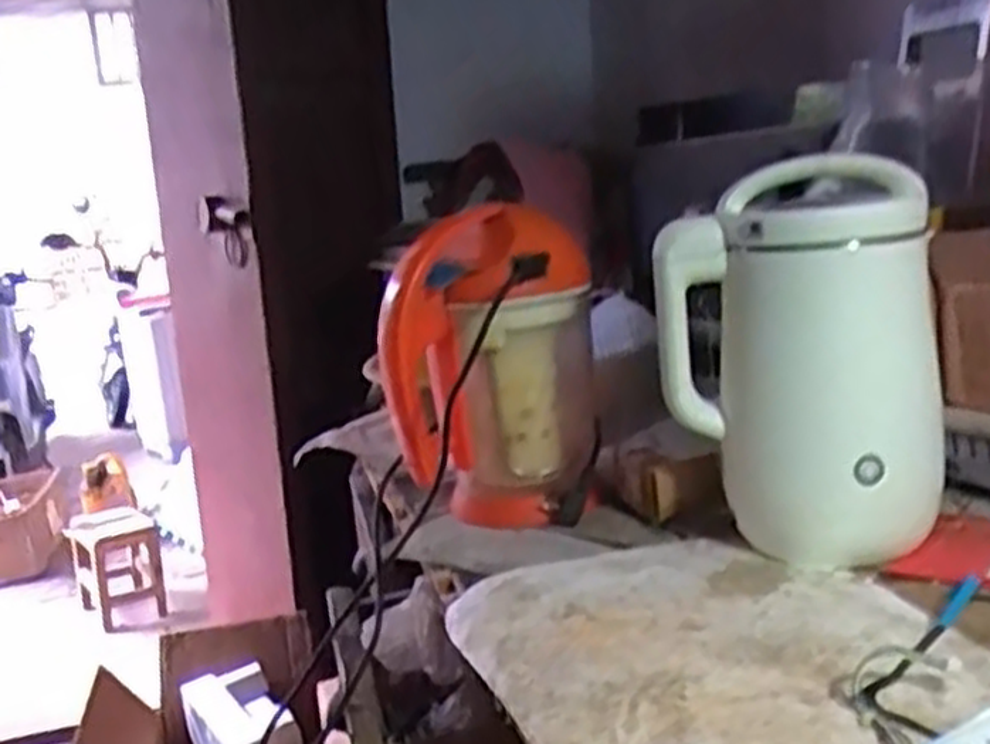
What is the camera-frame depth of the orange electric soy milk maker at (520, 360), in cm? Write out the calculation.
Edges: (485, 203), (499, 529)
Actual size parallel to the image plane ~ 30.8 cm
Apparent size = sqrt((499 - 485)**2 + (529 - 203)**2) = 326 px
Focal length ~ 990 px
Distance = focal length * actual size / apparent size = 990 * 30.8 / 326 = 93.5 cm
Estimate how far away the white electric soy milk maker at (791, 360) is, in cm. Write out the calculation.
Edges: (799, 155), (799, 566)
Actual size parallel to the image plane ~ 32.6 cm
Apparent size = 566 - 155 = 411 px
Distance = focal length * actual size / apparent size = 990 * 32.6 / 411 = 78.5 cm
